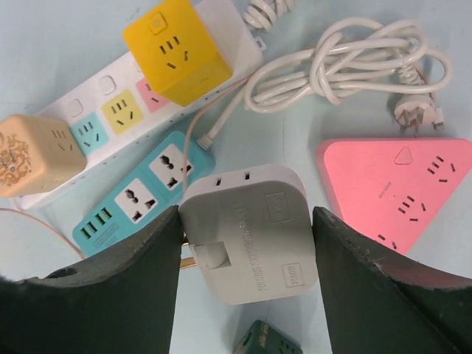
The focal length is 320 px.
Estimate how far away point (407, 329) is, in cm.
6.2
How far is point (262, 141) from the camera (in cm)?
32.2
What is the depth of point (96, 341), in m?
0.07
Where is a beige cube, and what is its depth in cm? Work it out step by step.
Position in the image: (29, 158)
Edge pixels: (7, 117), (49, 190)
Size in pixels = sqrt((49 - 7)**2 + (190 - 117)**2) = 84 px
Actual size ~ 7.3 cm
Depth = focal length * actual size / size in pixels = 320 * 7.3 / 84 = 27.8 cm
